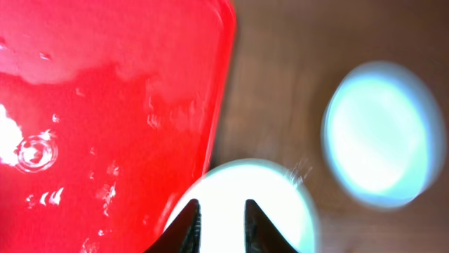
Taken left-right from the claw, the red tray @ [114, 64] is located 12.1 cm left.
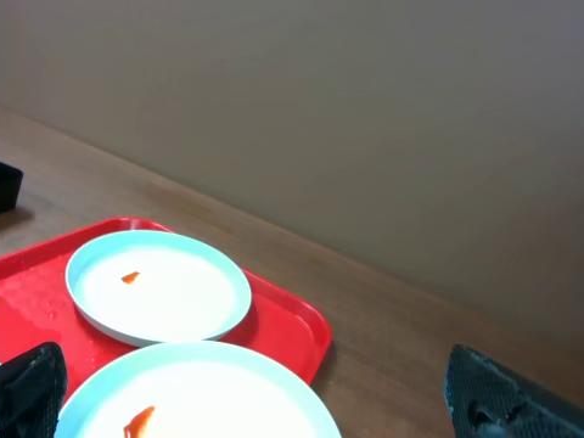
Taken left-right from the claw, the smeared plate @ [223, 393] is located 2.7 cm left.
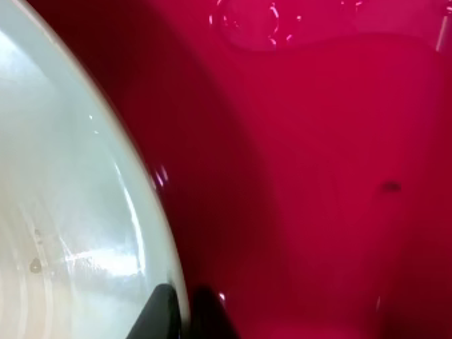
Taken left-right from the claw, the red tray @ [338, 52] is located 2.9 cm right.
